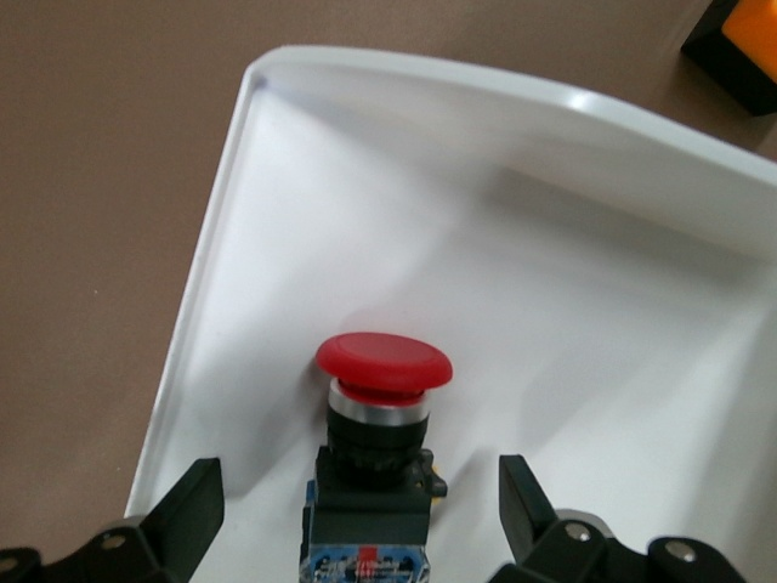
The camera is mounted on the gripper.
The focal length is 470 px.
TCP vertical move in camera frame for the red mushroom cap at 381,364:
up
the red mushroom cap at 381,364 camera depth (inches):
5
